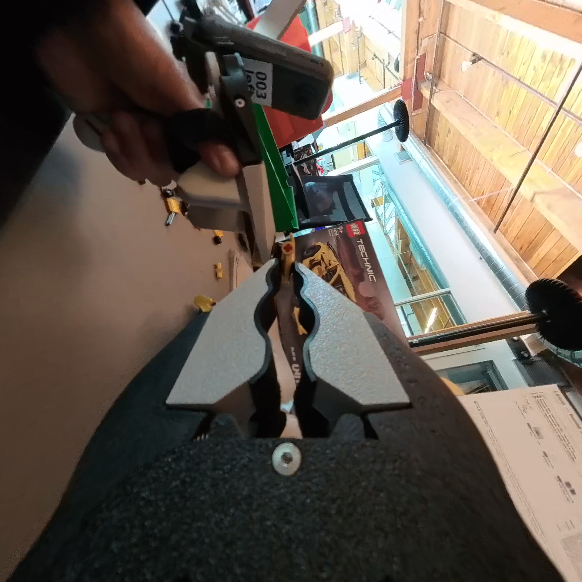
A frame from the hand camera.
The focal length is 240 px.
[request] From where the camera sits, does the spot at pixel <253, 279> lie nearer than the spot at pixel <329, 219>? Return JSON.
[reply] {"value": true}
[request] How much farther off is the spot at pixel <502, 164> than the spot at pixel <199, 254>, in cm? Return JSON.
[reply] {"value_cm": 281.7}
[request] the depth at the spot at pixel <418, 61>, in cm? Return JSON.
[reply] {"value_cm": 429.4}
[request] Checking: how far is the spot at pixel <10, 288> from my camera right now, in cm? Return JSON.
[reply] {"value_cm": 13.4}
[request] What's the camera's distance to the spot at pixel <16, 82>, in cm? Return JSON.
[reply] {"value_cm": 14.5}
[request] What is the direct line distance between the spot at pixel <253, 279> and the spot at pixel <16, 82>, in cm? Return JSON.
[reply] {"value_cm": 18.9}
